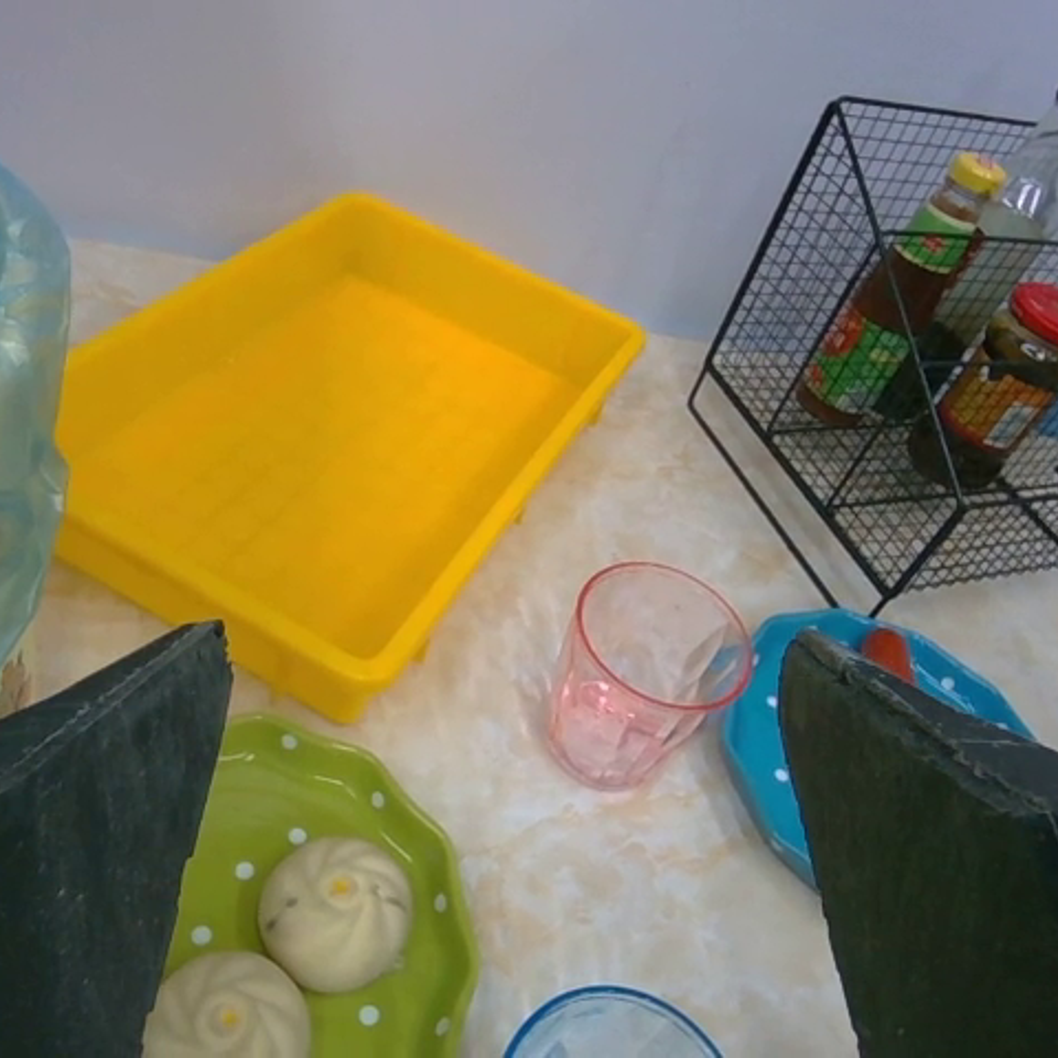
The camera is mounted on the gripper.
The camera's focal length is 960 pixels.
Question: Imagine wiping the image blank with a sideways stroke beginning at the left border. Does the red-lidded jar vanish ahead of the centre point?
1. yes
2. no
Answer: 2.

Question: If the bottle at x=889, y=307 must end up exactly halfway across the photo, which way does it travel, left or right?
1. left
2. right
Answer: 1.

